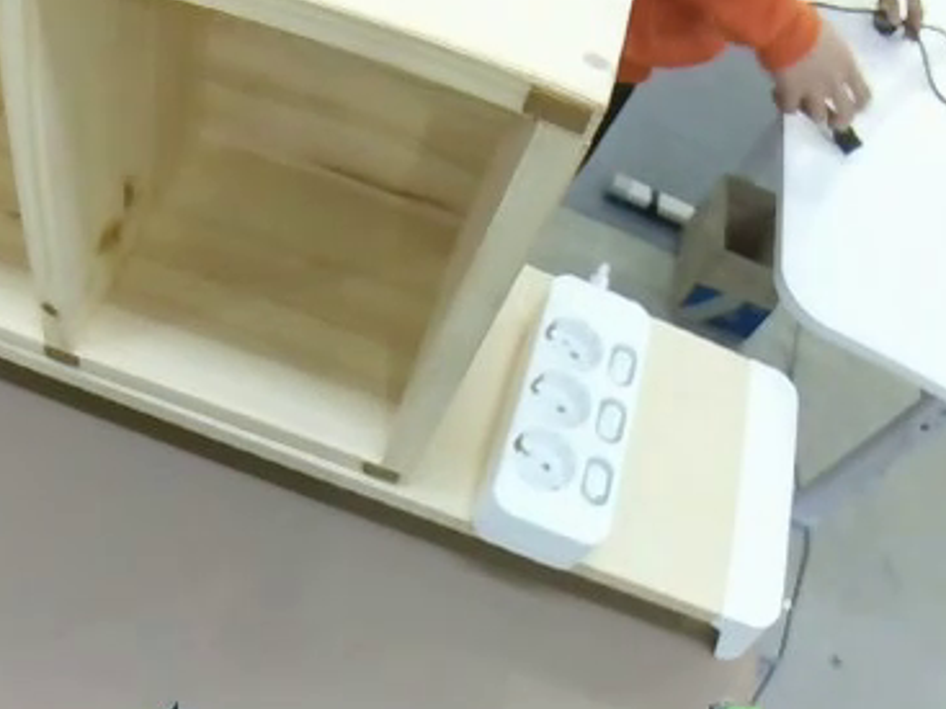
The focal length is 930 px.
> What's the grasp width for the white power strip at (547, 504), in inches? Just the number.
3
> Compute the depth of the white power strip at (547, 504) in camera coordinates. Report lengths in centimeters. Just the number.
49
